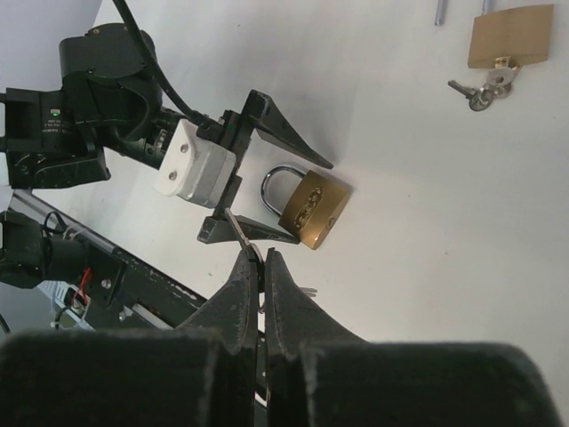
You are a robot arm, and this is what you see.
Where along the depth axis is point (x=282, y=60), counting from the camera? Around 461 mm.
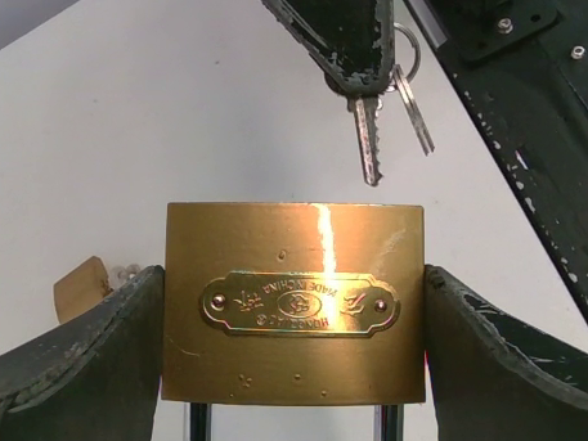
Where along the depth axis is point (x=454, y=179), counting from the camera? Around 370 mm.
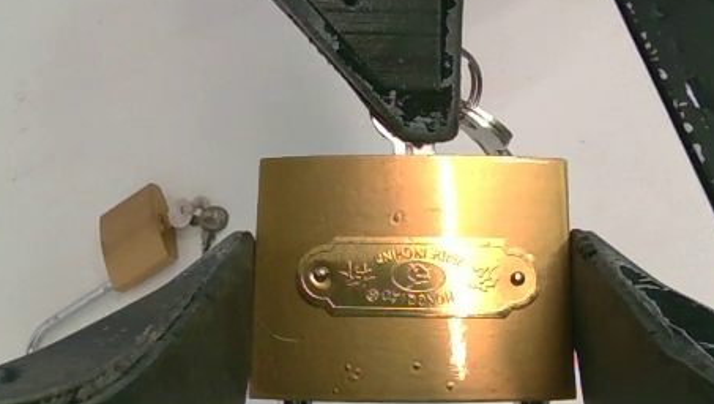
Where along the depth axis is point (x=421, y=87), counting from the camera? Around 145 mm.
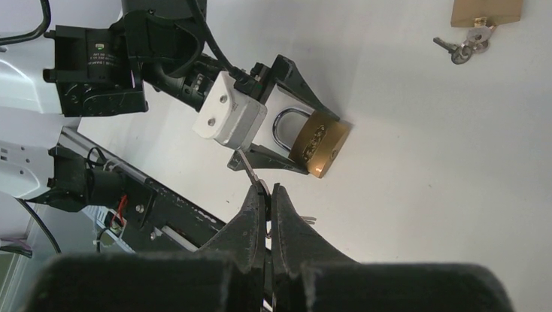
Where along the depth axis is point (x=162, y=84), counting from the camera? Around 323 mm.
